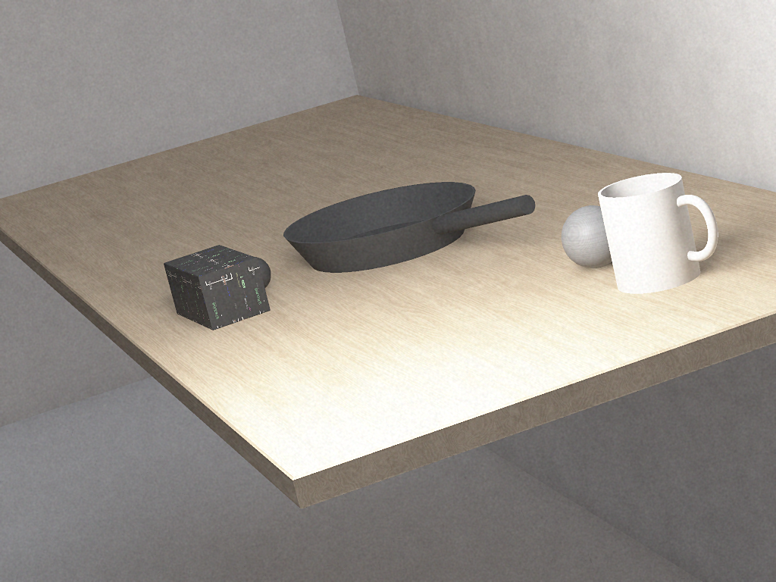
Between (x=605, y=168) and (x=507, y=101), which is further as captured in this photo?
(x=507, y=101)

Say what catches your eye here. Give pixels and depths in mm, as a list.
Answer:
- ball (586, 238): 2124 mm
- mug (653, 233): 2007 mm

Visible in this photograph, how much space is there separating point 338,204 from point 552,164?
1.052 feet

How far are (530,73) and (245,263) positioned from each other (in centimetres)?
75.4

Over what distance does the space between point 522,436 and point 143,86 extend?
1473 mm

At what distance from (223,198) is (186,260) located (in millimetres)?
660

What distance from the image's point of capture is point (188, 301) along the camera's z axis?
2333 mm

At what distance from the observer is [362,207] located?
8.433 feet

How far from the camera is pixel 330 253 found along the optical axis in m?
2.382

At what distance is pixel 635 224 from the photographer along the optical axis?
2.008 m

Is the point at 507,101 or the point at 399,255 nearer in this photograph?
the point at 399,255

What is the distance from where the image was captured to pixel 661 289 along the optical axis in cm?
202.2

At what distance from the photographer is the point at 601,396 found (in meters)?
1.828

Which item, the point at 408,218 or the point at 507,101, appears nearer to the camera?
the point at 408,218

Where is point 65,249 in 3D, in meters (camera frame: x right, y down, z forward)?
(-0.464, -0.059, 2.916)

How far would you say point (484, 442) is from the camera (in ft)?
5.892

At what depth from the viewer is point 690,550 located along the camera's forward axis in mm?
2861

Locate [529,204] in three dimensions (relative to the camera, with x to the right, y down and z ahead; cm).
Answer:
(15.5, -9.5, 223.0)
